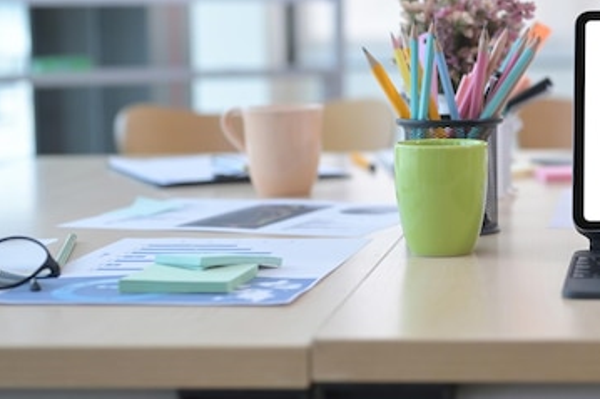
Of the pencil holder cup at [473, 134] and the beige coffee mug, nearest the camera position is the pencil holder cup.
From the lens, the green ceramic cup at [442, 194] is about 1.28 m away.
The scene depth at the spot at pixel [590, 142] is 1.28 m.
The vector from the green sticky note at [188, 279] to the spot at pixel [590, 142] has a length of 0.32 m.
Along the camera's viewing axis, the green sticky note at [188, 279] is 1.16 m out.
